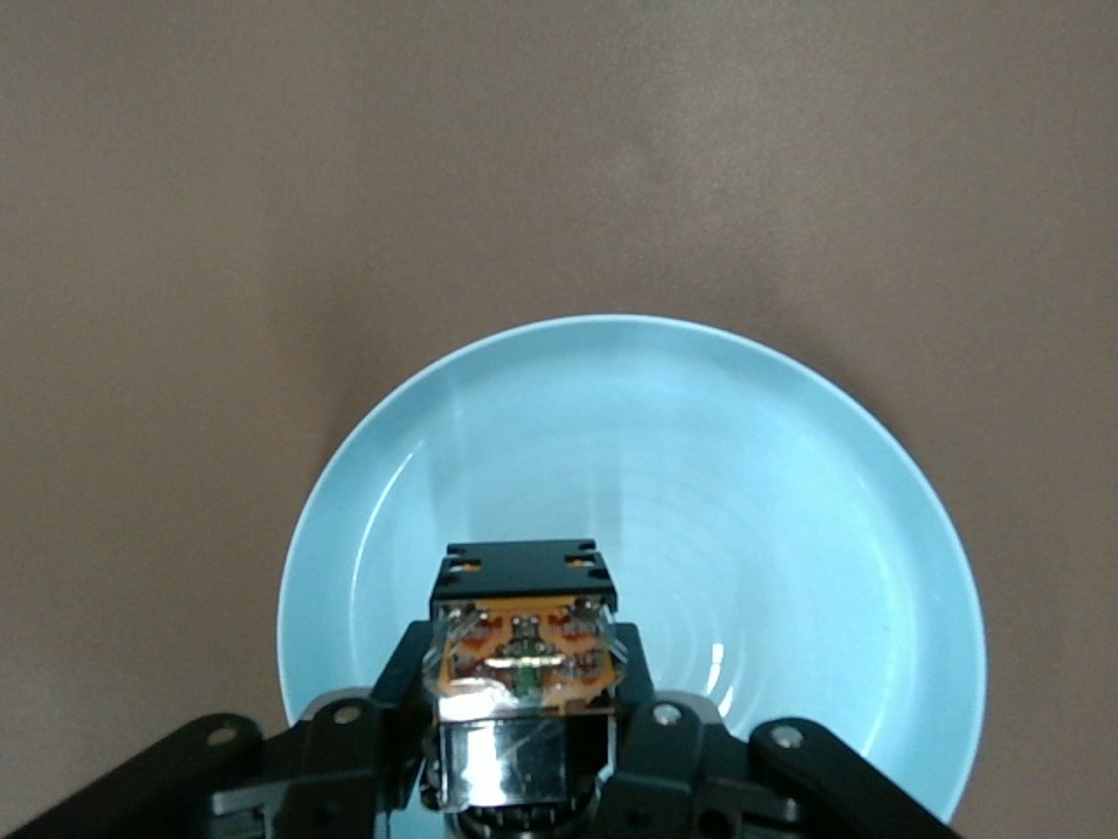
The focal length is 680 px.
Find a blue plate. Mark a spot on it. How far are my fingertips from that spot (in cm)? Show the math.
Where the fingertips would meet: pixel (522, 683), depth ≈ 16.4 cm
Blue plate: pixel (781, 549), depth ≈ 18.5 cm
Ahead = object depth − fingertip depth = 18.5 − 16.4 = 2.1 cm
Right of the fingertips ≈ 7.0 cm
Down from the fingertips ≈ -2.9 cm
Distance = √(ahead² + right² + down²) = √(2.1² + 7.0² + (-2.9)²) = 7.9 cm
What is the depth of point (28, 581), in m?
0.218
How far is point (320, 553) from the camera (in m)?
0.190
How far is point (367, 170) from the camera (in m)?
0.190
